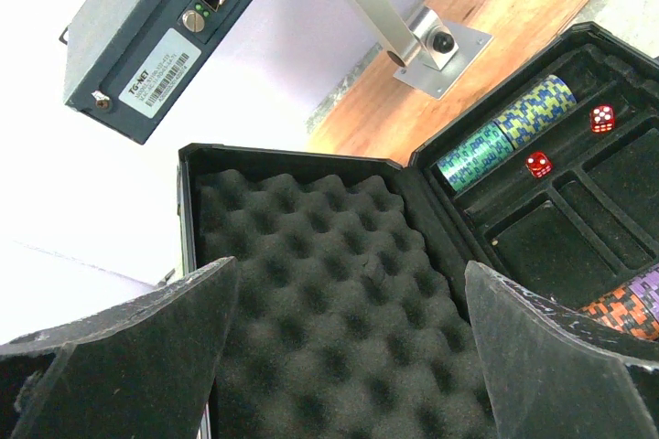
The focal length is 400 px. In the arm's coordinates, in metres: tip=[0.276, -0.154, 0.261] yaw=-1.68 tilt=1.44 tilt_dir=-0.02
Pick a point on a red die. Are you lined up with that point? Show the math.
Red die: pixel (538, 164)
Spot straight below the gripper: (515, 365)
Offset right in the picture ~ 0.057 m
Offset up in the picture ~ 0.170 m
Picture right, in the arm's axes = (cos(yaw), sin(yaw)) = (cos(-1.68), sin(-1.68)) = (-0.109, -0.994)
Picture up, in the arm's axes = (-sin(yaw), cos(yaw)) = (0.994, -0.109)
Move = offset right * picture right + offset up * picture up = 0.057 * (-0.109, -0.994) + 0.170 * (0.994, -0.109) = (0.163, -0.075) m
Goal = tip + move = (0.276, -0.154) + (0.163, -0.075) = (0.439, -0.229) m
Distance to move = sqrt(0.163**2 + (-0.075)**2) = 0.179 m
Lined up (within 0.02 m)? 0.179 >= 0.02, so no
